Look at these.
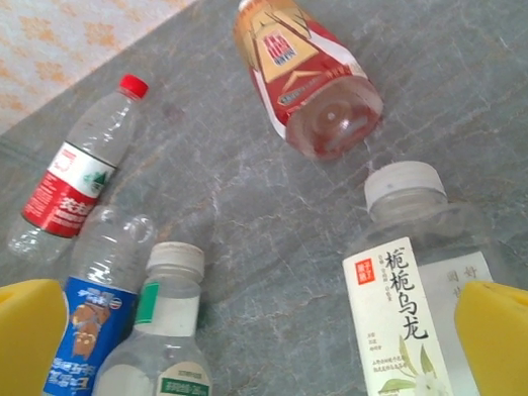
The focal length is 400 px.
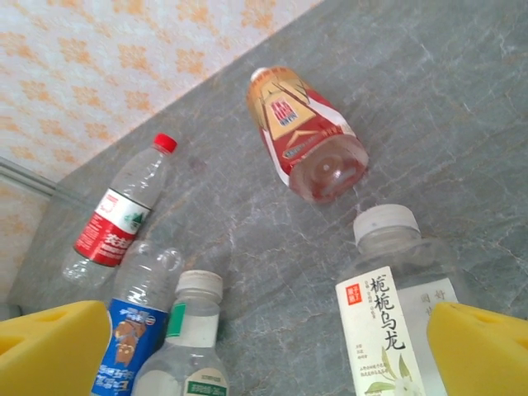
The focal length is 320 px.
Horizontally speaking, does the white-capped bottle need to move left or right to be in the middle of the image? left
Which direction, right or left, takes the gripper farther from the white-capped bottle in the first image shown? left
